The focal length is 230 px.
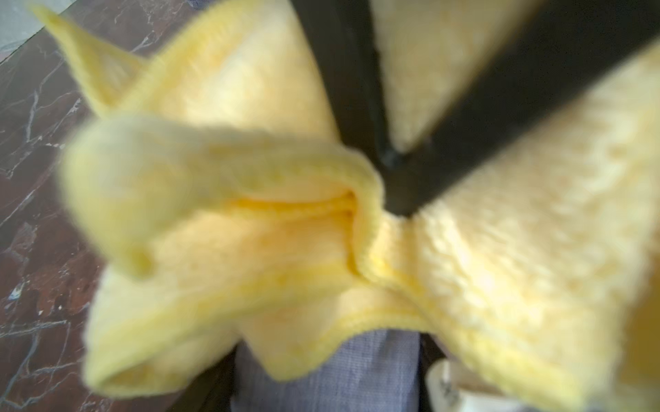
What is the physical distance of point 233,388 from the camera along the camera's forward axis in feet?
0.256

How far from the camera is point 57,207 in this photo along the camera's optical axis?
0.183 meters

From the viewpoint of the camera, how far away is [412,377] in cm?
7.3

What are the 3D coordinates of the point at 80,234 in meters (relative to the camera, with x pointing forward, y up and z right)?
(0.166, -0.020, -0.179)

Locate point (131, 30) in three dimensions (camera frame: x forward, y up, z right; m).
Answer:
(0.265, 0.188, -0.227)

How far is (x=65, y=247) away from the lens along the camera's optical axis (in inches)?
6.50

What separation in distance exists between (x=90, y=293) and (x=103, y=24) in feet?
1.068

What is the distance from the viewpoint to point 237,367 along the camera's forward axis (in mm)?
75

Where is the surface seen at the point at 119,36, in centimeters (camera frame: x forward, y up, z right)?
(26.6, 18.2, -24.2)

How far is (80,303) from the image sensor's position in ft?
0.474

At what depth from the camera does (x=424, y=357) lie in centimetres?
8.3

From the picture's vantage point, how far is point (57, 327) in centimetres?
14.2

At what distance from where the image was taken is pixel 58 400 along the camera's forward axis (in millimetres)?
125
